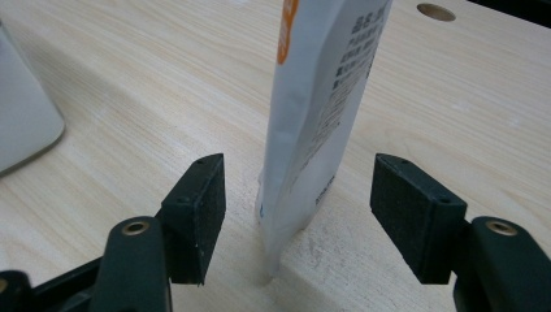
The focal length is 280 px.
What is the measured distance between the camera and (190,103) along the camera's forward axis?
19.7 cm

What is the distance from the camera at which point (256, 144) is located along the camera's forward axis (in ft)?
0.592

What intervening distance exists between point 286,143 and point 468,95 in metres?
0.245

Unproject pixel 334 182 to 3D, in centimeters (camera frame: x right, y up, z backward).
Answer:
(3.6, -1.6, -16.9)

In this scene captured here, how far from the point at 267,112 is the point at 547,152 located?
0.695ft

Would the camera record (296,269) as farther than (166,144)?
No

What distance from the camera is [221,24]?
0.891ft

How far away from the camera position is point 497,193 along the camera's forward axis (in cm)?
17.9

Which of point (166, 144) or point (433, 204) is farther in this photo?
point (166, 144)

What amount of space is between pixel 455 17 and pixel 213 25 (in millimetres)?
305

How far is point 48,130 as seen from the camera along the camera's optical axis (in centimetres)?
16.1

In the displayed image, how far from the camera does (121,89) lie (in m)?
0.198

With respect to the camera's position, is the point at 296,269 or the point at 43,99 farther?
the point at 43,99

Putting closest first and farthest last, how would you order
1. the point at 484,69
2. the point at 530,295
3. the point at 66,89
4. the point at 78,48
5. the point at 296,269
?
the point at 530,295, the point at 296,269, the point at 66,89, the point at 78,48, the point at 484,69

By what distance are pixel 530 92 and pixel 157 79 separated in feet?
1.082

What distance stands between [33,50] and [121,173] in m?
0.145

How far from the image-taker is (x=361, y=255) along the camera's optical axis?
14.3 cm

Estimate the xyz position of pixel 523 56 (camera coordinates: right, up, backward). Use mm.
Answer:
(272, 109, -308)

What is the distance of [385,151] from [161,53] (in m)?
0.189

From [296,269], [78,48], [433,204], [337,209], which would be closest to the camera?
[433,204]

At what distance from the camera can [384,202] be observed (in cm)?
9.4

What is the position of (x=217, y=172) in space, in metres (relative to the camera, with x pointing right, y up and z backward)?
(-0.018, -0.005, -0.090)

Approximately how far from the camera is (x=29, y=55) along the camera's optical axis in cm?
20.9
